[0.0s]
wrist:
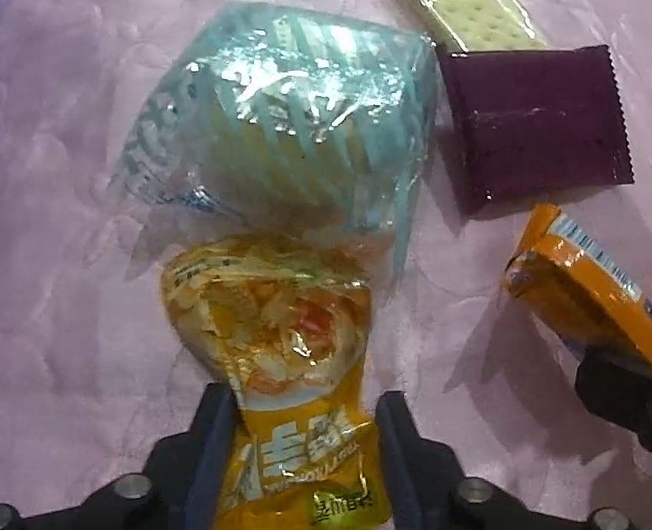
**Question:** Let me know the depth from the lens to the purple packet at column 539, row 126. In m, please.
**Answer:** That's 0.117 metres.

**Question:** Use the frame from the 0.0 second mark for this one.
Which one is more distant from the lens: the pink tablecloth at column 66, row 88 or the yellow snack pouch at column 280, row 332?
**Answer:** The more distant is the pink tablecloth.

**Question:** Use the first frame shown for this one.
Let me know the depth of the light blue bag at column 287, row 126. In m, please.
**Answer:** That's 0.087 metres.

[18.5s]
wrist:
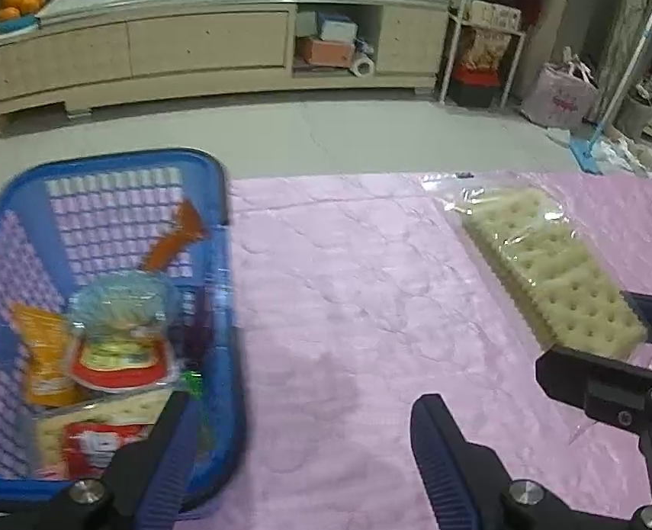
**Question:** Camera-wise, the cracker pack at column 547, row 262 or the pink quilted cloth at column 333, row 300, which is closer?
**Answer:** The cracker pack, by the look of it.

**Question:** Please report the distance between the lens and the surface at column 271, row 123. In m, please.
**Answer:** Looks like 1.484 metres.

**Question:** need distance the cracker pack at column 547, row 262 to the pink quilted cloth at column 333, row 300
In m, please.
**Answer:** Approximately 0.274 metres.

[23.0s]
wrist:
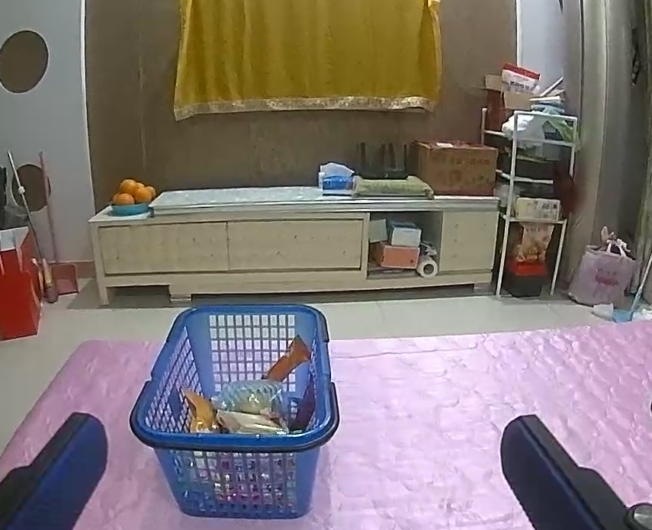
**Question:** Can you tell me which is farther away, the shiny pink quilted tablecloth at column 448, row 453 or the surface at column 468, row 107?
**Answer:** I think the surface at column 468, row 107.

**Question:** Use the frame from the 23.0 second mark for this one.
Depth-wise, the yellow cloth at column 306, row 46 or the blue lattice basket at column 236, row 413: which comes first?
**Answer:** The blue lattice basket is in front.

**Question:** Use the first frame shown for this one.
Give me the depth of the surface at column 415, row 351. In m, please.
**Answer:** It's roughly 0.118 metres from the lens.

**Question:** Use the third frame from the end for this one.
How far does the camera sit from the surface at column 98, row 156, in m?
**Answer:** I'd estimate 0.128 metres.

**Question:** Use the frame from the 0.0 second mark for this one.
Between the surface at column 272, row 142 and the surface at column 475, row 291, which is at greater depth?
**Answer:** The surface at column 475, row 291 is the more distant one.

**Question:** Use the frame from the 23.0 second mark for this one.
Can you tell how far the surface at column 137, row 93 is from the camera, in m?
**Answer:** I'd estimate 1.905 metres.

